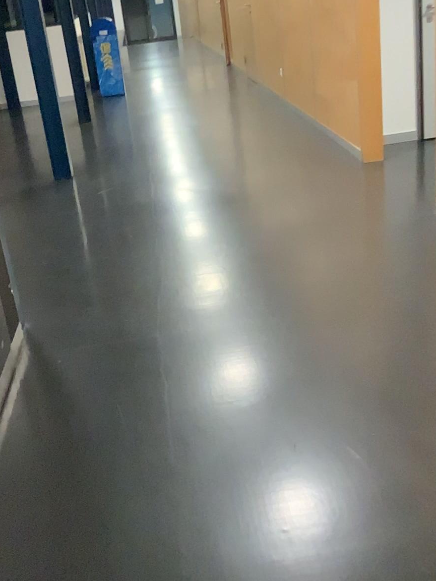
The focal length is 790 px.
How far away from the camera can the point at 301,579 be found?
194 cm

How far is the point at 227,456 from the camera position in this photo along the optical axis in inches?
97.5

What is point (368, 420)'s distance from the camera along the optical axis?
259 cm

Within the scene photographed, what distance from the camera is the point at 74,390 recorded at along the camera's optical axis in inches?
118

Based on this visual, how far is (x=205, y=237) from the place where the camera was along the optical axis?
4.55 meters

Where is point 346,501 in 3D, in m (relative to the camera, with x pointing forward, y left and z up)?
(2.20, -0.36, -0.59)

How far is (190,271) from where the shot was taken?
160 inches

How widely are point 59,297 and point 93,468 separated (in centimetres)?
157

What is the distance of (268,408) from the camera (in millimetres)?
2721

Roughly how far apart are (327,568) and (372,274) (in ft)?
6.66

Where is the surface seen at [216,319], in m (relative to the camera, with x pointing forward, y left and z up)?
(3.47, 0.01, -0.13)

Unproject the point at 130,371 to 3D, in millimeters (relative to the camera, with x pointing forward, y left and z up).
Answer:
(3091, 341, -317)

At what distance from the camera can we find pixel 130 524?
2.21 metres

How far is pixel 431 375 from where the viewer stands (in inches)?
111
